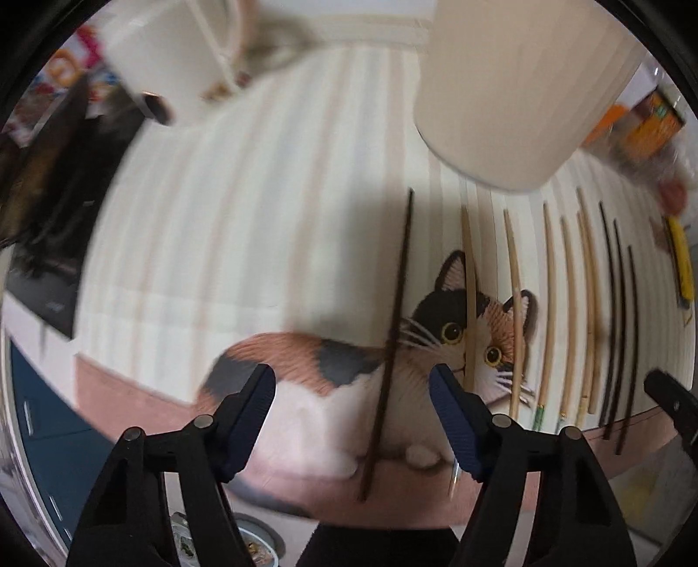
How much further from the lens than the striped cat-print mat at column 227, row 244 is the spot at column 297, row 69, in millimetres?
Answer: 37 mm behind.
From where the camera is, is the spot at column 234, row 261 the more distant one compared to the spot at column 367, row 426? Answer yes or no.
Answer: Yes.
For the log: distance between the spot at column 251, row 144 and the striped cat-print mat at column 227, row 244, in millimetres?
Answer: Around 99 mm.
